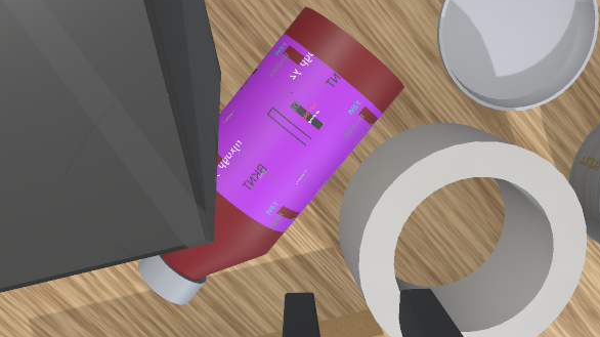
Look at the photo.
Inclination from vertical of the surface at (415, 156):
1°
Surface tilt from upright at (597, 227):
0°
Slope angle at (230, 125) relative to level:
56°
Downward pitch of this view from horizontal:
74°
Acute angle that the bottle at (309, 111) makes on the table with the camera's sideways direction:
50°
